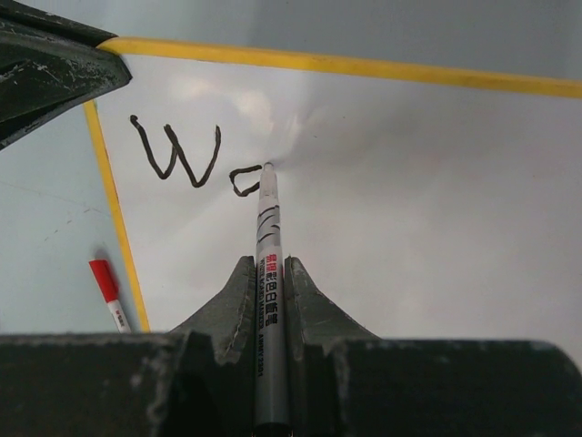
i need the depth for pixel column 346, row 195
0.211 m or so.
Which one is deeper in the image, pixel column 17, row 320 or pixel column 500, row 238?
The more distant is pixel column 17, row 320.
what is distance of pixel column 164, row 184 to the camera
Close to 0.211 m.
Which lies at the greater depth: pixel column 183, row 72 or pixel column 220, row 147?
Pixel column 220, row 147 is farther.
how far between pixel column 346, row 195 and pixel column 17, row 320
The distance is about 0.334 m.
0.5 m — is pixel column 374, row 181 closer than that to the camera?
yes
